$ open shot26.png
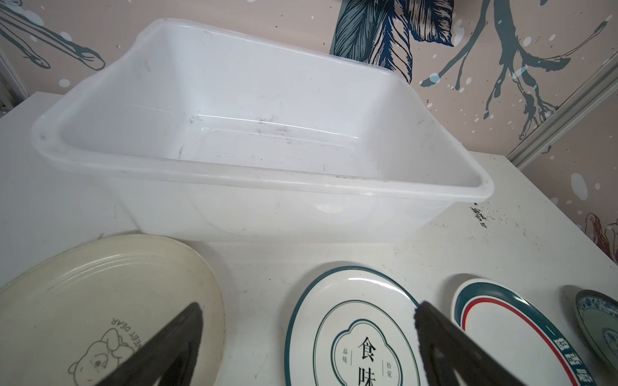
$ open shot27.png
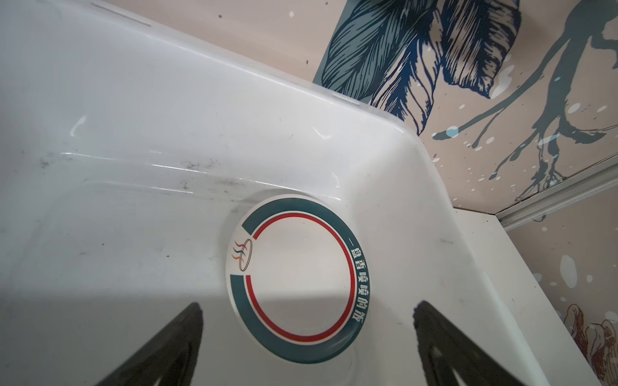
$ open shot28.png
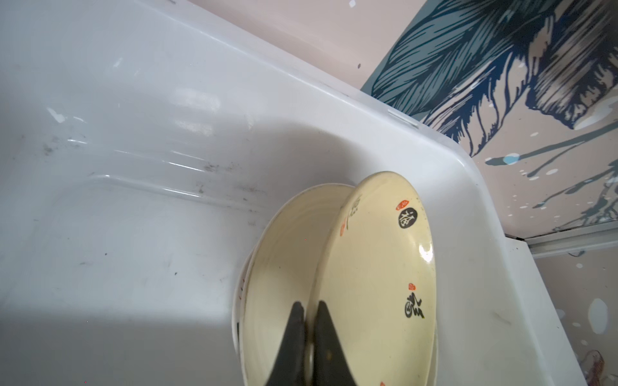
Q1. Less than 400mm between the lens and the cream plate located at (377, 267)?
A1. Yes.

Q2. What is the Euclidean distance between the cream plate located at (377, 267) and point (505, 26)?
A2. 192mm.

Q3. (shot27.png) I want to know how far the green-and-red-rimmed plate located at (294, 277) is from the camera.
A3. 255mm.

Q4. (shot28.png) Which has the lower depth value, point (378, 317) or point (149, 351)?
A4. Point (378, 317).

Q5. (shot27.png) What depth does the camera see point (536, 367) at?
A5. 153mm.

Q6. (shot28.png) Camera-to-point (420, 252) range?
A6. 178mm.

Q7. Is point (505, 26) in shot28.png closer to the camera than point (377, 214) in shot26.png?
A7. Yes.

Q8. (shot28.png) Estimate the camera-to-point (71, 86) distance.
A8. 156mm.

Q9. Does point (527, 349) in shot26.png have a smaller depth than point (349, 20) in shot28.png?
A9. No.

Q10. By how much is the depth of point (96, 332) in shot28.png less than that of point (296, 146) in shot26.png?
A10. 276mm.

